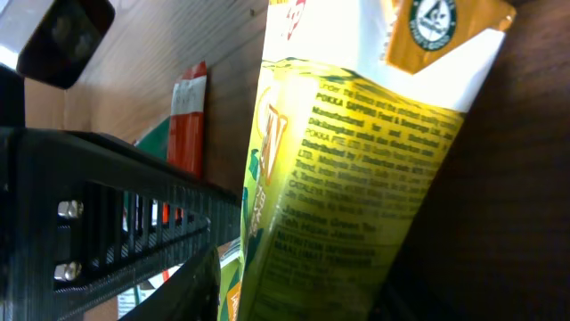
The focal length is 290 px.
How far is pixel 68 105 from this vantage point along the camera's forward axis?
72.8 cm

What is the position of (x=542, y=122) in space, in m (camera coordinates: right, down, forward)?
(0.061, -0.009, 0.067)

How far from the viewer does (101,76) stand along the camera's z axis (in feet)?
1.47

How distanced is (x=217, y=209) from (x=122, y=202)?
36mm

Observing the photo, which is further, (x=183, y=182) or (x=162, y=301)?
(x=183, y=182)

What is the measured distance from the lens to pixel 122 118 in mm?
335

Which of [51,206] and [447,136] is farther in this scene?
[51,206]

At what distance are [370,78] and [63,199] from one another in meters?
0.10

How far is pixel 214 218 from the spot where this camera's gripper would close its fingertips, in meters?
0.04

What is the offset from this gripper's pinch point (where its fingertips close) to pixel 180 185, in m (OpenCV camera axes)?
(-0.040, -0.025, 0.019)

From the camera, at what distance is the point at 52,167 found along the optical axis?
9.1 cm

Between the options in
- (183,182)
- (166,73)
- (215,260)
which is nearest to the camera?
(215,260)

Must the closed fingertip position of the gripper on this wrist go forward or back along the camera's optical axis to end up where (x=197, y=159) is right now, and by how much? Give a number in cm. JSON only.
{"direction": "forward", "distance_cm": 8.6}

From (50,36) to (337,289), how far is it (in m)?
0.13

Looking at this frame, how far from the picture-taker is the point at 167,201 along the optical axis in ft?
0.37

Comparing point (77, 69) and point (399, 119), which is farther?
point (77, 69)

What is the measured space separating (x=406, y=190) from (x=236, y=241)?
0.283 feet

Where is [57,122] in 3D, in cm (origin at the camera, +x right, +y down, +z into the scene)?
(-57.8, -9.4, 73.6)

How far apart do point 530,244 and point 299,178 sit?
0.189 feet

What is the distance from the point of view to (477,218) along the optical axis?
0.247ft

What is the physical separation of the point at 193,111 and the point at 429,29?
0.16m

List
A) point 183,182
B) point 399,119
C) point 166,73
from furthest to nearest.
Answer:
1. point 166,73
2. point 183,182
3. point 399,119

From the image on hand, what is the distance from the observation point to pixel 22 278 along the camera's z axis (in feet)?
0.29

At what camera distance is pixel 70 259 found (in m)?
0.10

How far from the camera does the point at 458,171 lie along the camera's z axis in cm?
7.9

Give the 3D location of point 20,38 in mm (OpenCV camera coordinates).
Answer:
(-90, -41, 99)

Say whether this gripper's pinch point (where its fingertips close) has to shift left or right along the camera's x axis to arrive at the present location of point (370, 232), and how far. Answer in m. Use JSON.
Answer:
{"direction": "right", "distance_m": 0.019}
